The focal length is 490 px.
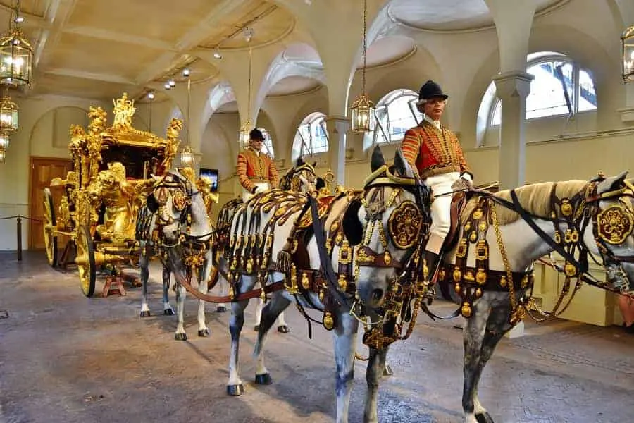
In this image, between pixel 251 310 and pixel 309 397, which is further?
pixel 251 310

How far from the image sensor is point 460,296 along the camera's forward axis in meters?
3.52

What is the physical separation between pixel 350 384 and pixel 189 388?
189 cm

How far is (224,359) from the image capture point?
5.12m

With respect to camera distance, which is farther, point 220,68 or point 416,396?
point 220,68

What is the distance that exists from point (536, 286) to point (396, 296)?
648cm

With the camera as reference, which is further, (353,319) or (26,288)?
(26,288)

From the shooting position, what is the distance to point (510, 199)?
346 cm

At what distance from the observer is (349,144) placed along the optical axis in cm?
1522

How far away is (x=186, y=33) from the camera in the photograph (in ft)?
39.3

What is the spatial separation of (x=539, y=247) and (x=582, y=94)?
8067 mm

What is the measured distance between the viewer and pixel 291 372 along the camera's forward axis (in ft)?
15.6

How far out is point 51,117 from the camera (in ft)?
61.0

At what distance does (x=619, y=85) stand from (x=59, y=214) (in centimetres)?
1198

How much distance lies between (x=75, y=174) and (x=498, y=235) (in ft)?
29.3

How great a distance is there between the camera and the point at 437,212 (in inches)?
143

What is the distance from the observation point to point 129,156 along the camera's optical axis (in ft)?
35.1

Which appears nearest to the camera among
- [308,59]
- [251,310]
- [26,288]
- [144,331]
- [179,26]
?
[144,331]

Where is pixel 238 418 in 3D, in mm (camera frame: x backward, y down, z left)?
(-3639, 1543, 586)

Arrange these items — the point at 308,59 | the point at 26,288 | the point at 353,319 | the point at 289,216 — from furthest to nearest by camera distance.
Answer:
the point at 308,59, the point at 26,288, the point at 289,216, the point at 353,319

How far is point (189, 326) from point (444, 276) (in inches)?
164

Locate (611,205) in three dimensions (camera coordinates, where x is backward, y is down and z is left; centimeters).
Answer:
(-286, -4, -173)

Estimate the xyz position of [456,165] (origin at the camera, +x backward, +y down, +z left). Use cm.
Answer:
(-392, -37, -112)
